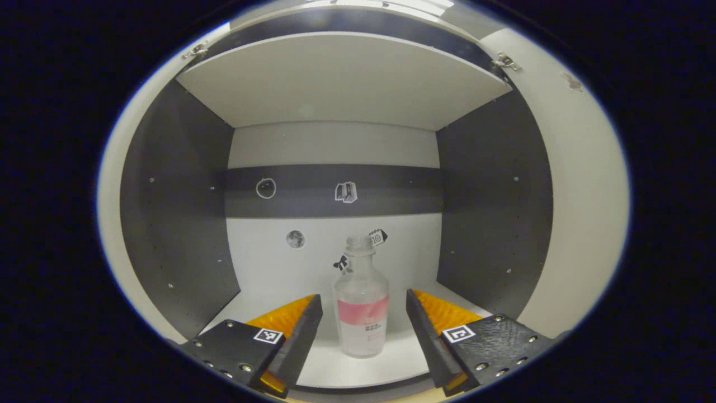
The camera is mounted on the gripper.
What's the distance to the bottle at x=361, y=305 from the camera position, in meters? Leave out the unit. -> 0.149
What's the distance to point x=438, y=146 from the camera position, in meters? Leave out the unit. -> 0.395
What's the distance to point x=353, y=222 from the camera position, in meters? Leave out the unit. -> 0.360
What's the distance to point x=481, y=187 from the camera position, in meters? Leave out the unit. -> 0.273
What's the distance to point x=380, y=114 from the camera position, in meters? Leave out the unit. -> 0.322
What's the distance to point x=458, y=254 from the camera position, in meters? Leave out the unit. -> 0.333
